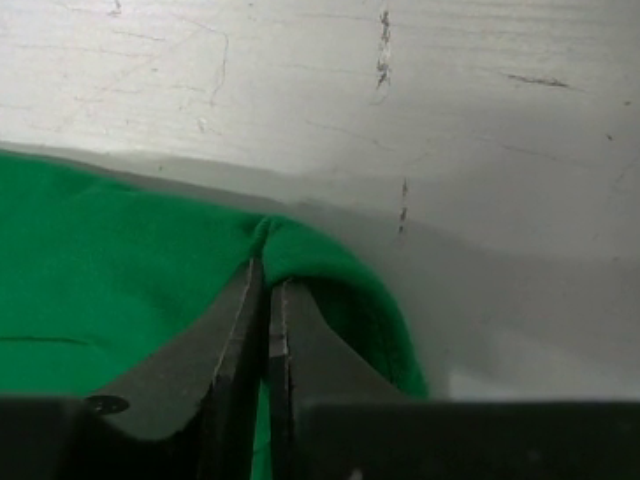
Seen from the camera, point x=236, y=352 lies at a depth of 0.097 m.
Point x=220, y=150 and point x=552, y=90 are 0.076 m apart.
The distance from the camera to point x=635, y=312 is 0.138 m.
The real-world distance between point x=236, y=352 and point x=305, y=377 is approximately 0.013 m.
